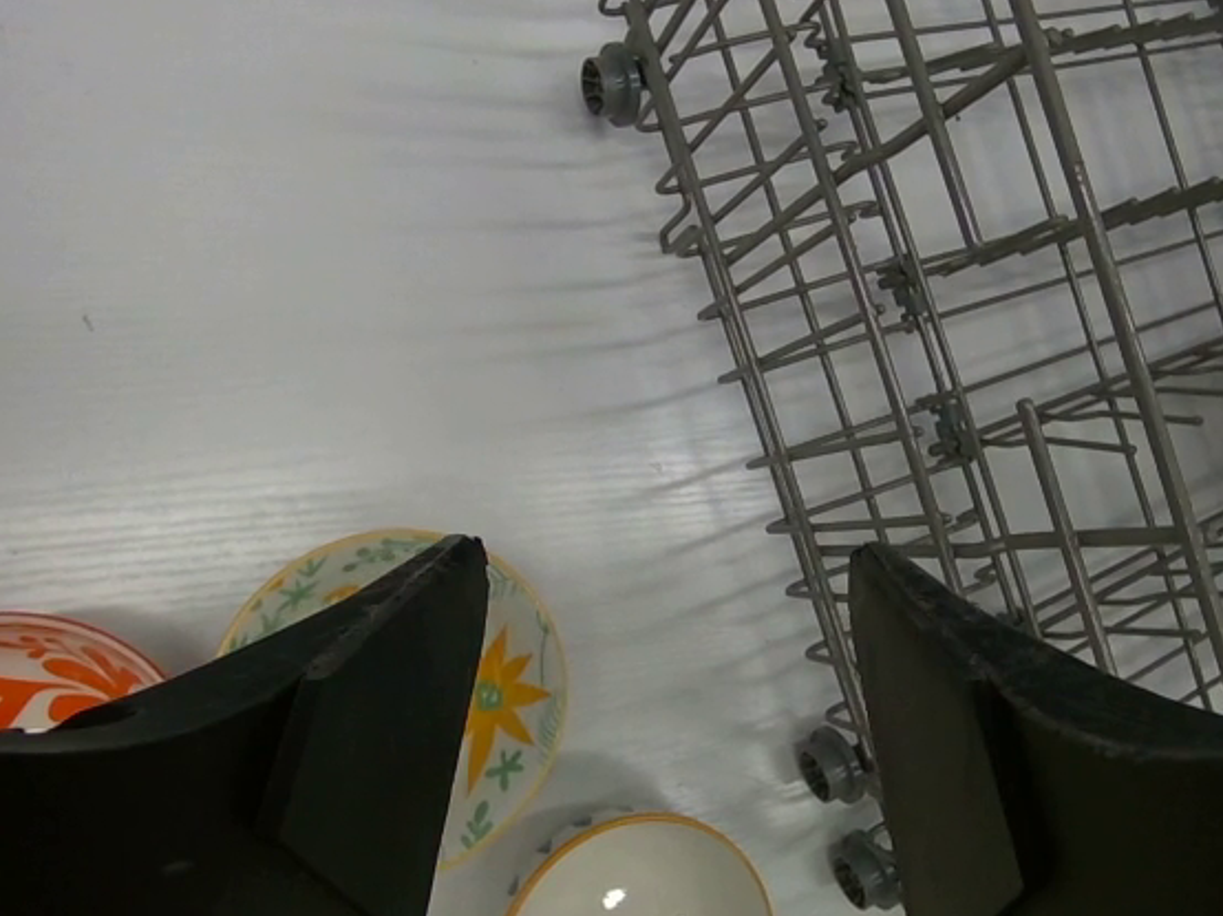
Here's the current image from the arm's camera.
Estimate the caster wheel at pixel (x=833, y=764)'s real width, not how big it looks in the image. (in metres) Tell me briefly.
Answer:
0.033 m, roughly.
